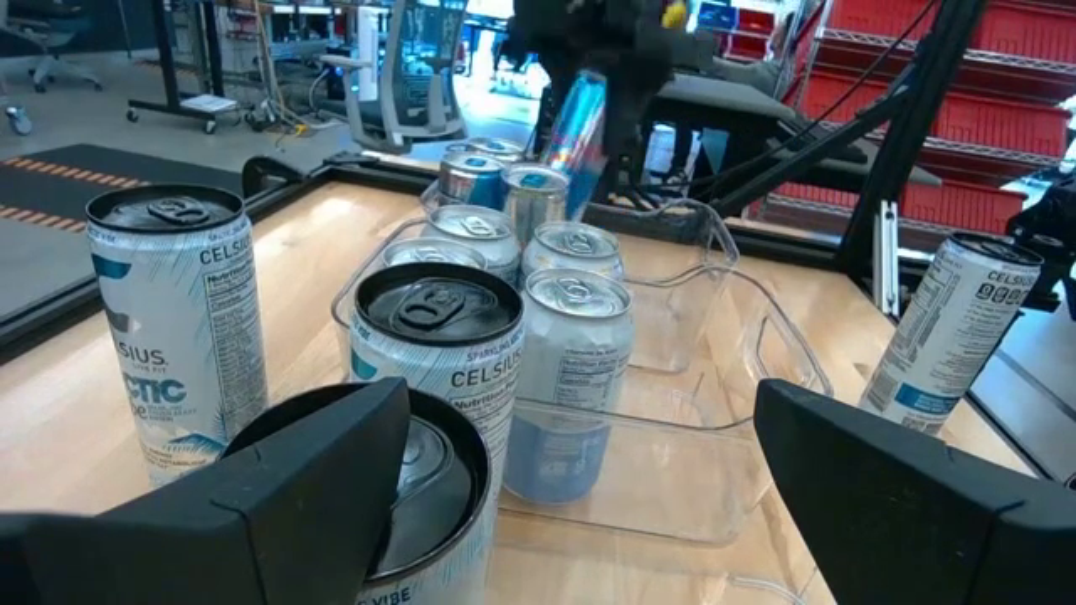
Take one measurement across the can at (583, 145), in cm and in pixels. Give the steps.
Real size ≈ 4.4 cm
Edge pixels: (553, 134), (604, 153)
Size in pixels = √((604 - 553)² + (153 - 134)²) = 54 px
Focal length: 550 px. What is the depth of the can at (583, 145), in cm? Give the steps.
Depth = focal length × real size / size in pixels = 550 × 4.4 / 54 = 44.8 cm
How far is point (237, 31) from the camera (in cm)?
445.2
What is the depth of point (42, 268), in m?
2.110
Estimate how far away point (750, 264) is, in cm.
73.4
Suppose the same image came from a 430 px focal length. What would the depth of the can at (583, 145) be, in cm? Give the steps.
Depth = focal length × real size / size in pixels = 430 × 4.4 / 54 = 35.0 cm
